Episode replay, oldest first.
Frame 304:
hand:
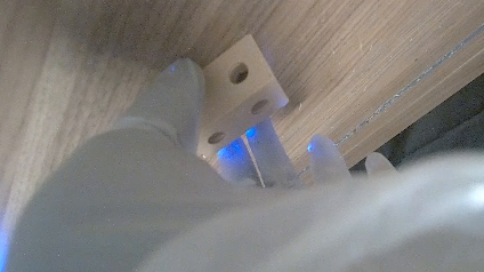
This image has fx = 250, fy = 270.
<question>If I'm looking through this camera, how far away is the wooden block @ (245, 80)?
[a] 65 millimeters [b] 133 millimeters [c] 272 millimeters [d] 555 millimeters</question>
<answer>[b]</answer>
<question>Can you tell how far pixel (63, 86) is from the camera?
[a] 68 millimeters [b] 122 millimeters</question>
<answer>[b]</answer>
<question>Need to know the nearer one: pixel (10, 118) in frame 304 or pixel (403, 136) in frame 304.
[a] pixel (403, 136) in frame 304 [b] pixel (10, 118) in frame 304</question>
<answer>[b]</answer>
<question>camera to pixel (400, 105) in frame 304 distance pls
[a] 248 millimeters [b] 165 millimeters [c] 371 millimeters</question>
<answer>[c]</answer>
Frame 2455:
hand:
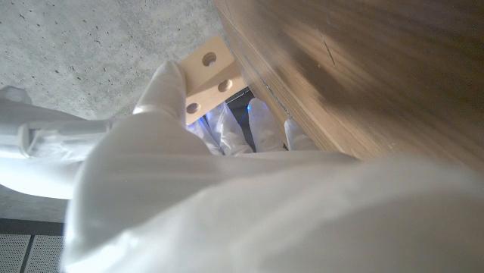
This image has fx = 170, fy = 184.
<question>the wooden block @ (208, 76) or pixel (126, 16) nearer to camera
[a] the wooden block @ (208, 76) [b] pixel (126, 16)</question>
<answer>[a]</answer>
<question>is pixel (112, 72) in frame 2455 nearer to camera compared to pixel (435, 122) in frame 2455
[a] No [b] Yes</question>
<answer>[a]</answer>
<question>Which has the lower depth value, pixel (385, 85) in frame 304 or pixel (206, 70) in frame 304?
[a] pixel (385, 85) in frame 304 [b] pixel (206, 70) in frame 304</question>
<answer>[b]</answer>
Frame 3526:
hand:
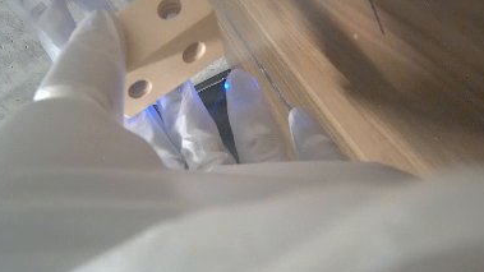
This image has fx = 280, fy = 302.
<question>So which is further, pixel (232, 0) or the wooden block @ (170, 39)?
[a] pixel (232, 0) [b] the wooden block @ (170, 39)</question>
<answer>[a]</answer>
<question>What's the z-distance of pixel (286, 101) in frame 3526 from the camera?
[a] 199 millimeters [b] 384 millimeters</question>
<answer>[b]</answer>
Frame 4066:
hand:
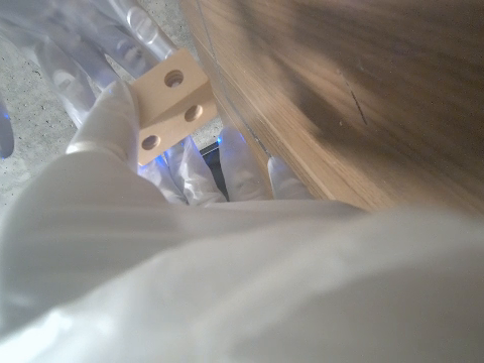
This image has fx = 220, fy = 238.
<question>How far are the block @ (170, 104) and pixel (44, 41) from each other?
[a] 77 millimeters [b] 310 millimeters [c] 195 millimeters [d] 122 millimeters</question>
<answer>[d]</answer>
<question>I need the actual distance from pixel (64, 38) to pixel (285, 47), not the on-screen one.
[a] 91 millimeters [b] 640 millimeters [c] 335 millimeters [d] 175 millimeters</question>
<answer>[d]</answer>
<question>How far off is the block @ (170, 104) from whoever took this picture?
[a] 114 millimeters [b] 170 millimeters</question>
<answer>[a]</answer>
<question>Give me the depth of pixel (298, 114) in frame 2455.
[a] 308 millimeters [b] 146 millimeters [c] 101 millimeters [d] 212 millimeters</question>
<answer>[a]</answer>
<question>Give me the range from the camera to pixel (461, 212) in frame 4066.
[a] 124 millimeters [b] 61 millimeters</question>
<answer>[a]</answer>
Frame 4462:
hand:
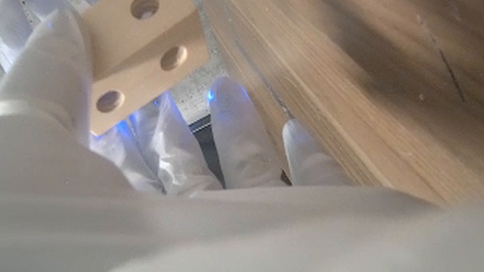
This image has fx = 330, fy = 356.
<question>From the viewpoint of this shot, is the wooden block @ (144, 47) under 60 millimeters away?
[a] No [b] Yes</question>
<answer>[a]</answer>
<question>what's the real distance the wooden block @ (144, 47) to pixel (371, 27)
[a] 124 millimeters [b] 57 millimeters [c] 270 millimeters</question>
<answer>[a]</answer>
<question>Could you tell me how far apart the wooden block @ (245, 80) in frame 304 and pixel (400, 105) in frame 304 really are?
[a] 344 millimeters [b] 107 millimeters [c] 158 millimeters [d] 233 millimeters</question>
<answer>[a]</answer>
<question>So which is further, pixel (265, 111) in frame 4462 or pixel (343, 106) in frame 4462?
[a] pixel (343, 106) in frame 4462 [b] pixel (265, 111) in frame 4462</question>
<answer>[b]</answer>
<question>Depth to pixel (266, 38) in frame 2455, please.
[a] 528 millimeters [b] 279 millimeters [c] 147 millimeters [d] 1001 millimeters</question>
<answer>[b]</answer>
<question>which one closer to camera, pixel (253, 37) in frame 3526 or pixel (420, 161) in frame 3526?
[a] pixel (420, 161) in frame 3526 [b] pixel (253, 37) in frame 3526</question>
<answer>[a]</answer>
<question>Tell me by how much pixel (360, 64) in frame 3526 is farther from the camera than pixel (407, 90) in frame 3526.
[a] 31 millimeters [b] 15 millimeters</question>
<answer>[a]</answer>
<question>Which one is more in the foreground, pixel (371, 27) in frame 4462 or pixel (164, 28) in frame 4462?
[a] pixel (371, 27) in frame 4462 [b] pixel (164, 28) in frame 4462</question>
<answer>[b]</answer>
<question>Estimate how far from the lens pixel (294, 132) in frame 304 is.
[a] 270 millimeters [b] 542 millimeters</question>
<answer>[a]</answer>
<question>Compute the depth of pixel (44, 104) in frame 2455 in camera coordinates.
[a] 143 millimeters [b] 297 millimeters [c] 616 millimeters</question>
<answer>[c]</answer>
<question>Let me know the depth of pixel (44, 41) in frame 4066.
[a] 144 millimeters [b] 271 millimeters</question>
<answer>[a]</answer>
